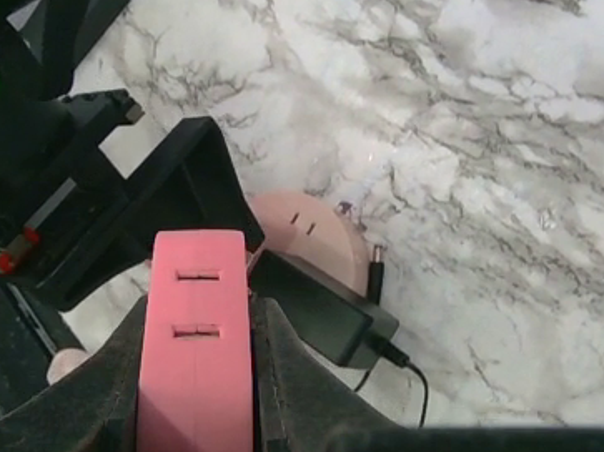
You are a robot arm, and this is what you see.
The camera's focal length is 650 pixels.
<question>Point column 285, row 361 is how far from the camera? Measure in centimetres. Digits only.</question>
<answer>10.2</answer>
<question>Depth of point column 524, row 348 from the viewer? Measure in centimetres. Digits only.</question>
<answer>35.7</answer>
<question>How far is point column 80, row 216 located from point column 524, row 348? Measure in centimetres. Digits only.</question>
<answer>24.1</answer>
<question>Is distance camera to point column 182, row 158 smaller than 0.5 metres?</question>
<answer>Yes</answer>
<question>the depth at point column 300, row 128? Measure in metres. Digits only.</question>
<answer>0.437</answer>
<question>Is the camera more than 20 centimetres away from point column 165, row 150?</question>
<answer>Yes</answer>
